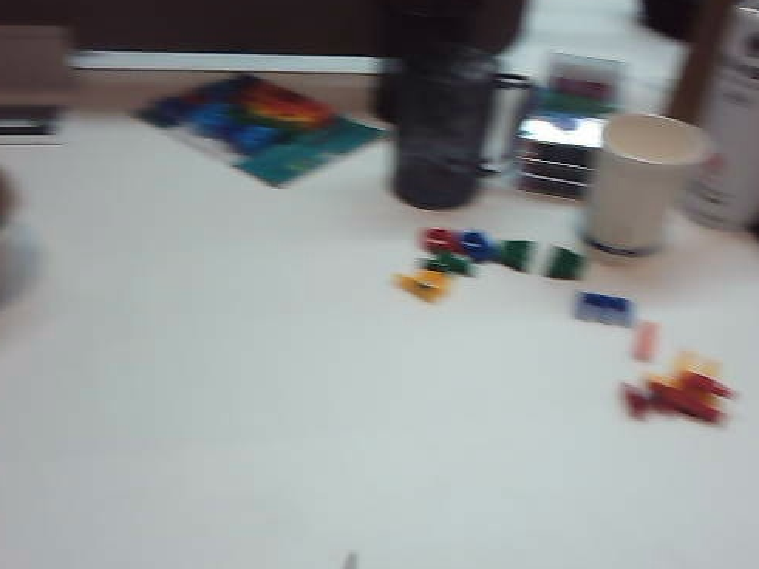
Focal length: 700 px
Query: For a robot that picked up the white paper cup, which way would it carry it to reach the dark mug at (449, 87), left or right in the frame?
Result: left
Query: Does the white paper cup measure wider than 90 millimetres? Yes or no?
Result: no
